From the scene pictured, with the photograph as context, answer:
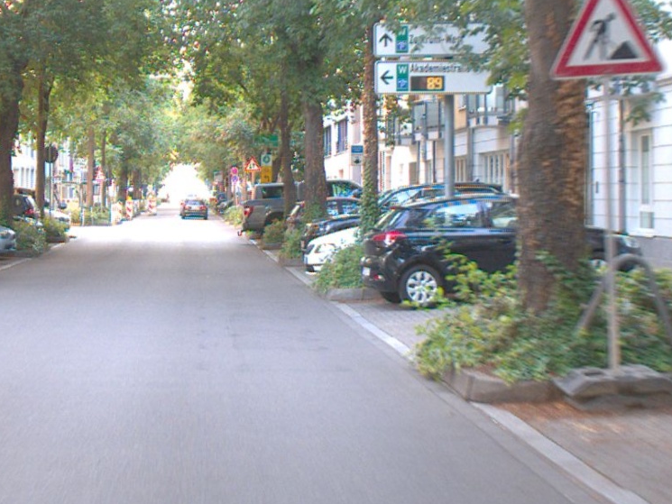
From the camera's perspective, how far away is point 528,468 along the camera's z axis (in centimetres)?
855

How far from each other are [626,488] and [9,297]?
16.3m

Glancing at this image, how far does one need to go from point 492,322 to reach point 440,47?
442 inches

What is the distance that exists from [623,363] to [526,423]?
110cm

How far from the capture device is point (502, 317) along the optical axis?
1244cm

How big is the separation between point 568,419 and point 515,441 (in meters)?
0.82

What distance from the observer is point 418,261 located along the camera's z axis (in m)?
20.6

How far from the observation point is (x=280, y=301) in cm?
2205

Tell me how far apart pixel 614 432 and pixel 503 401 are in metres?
1.48

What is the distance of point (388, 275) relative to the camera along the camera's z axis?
67.5 feet

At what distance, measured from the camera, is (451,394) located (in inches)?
458

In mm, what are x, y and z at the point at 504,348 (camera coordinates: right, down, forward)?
(1357, 742, 11959)

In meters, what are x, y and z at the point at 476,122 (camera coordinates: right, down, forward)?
(3.92, -3.48, 41.19)

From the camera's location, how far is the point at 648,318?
41.5 feet

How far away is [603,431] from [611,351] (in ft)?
5.46

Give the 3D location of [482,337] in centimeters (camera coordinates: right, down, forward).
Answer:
(122, 69, 1242)

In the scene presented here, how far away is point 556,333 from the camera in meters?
11.5

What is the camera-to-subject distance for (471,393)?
11667 millimetres
